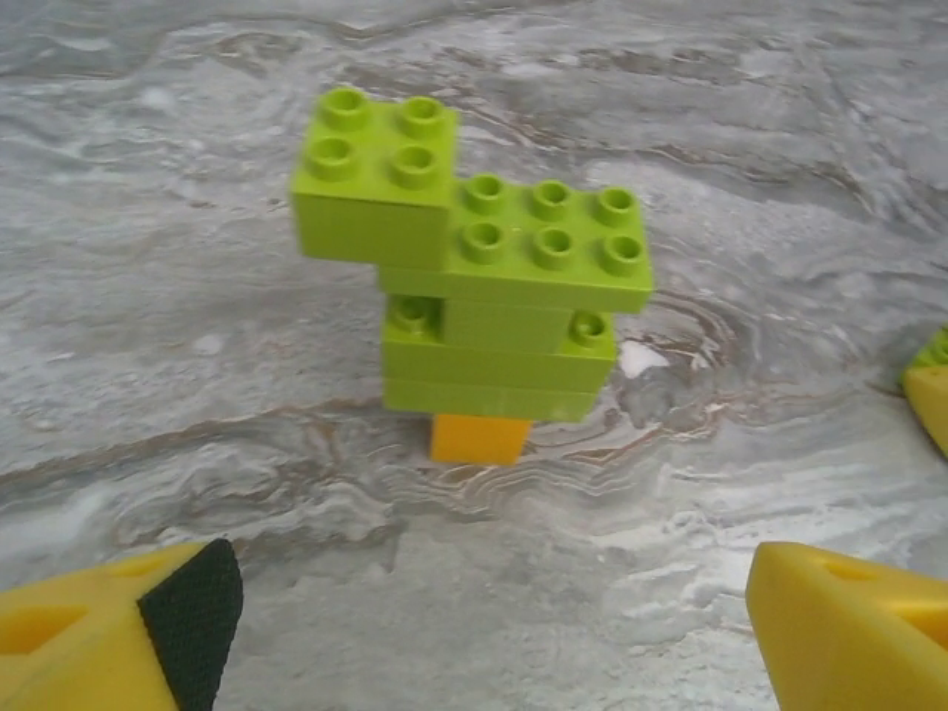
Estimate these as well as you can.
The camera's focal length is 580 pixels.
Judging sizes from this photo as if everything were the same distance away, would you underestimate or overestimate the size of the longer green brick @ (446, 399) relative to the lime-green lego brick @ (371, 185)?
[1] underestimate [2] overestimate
[1]
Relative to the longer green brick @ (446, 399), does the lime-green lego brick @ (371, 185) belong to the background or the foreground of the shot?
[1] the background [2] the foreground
[2]
